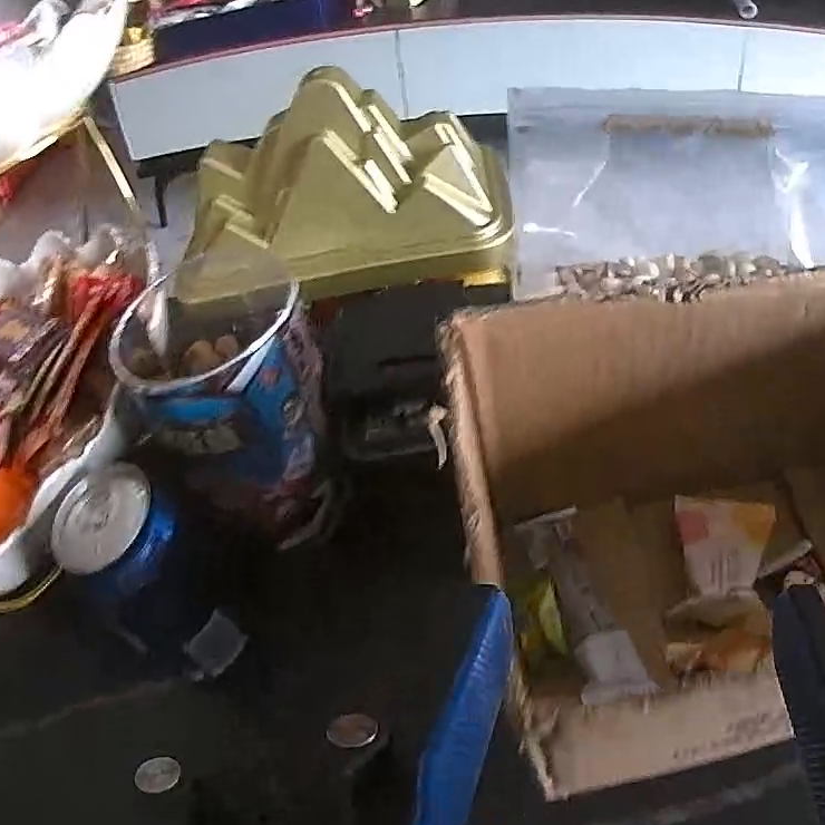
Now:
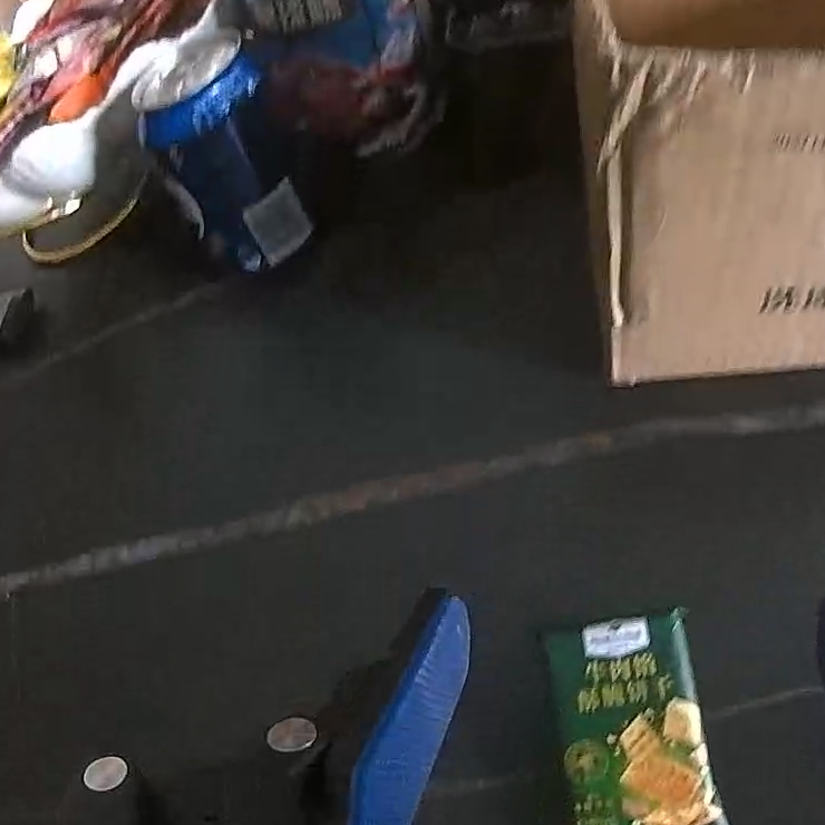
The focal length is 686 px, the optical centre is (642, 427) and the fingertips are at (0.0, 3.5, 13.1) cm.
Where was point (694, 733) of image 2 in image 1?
out of view
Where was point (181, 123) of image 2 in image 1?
[111, 585]
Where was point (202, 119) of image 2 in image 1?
[128, 584]
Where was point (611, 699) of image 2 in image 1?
out of view
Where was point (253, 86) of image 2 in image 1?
[169, 531]
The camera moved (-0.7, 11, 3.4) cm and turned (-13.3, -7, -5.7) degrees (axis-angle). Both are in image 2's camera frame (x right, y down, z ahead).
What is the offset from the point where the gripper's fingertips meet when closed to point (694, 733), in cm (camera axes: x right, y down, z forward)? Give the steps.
Match in image 1: out of view, so can't triangulate
Estimated depth ≈ 20.2 cm
Right of the camera ≈ 1.6 cm
Down from the camera ≈ 9.7 cm
Offset = (right, down, depth) - fingertips = (1.6, 9.7, 20.2) - (0.0, 3.5, 13.1) = (1.6, 6.2, 7.1) cm
Between the fingers? no
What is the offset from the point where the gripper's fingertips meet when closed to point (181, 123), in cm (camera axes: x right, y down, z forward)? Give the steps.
Match in image 1: (111, 585)
Lens distortion: too large to triangulate
Estimated depth ≈ 20.4 cm
Right of the camera ≈ -18.0 cm
Down from the camera ≈ -11.9 cm
Offset = (right, down, depth) - fingertips = (-18.0, -11.9, 20.4) - (0.0, 3.5, 13.1) = (-18.0, -15.4, 7.3) cm
Between the fingers? no
